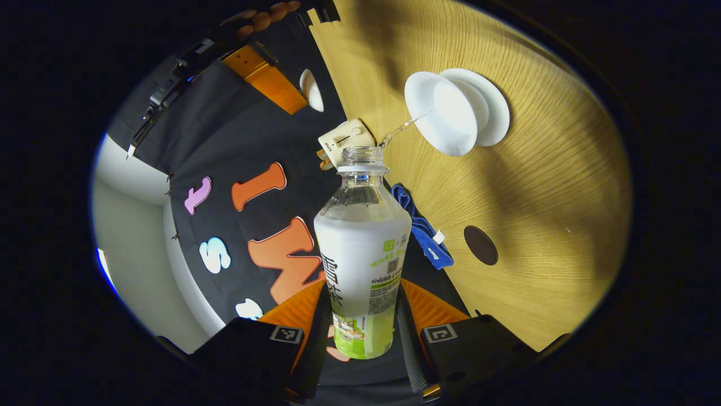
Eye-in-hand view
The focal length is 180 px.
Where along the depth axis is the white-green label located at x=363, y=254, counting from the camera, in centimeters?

8.4 cm

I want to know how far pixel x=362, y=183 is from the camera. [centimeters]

9.7 cm

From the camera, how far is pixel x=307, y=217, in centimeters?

68.3 cm

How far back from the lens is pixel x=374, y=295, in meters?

0.093 m

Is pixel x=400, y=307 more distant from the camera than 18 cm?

no

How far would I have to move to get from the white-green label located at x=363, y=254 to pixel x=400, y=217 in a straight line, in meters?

0.028 m

